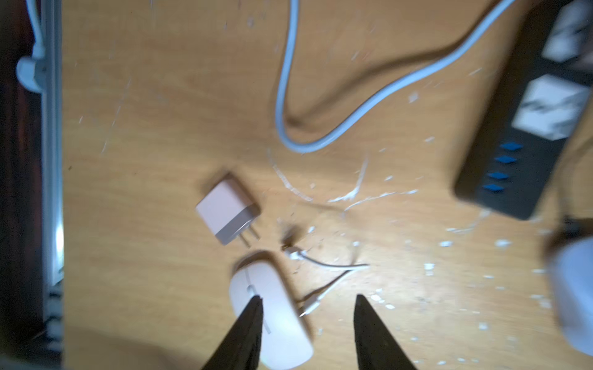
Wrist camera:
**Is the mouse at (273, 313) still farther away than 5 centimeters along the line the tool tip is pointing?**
Yes

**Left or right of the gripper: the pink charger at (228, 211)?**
Left

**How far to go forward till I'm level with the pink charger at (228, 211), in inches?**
3.8 inches

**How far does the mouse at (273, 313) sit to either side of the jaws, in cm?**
2.9 centimeters to the left

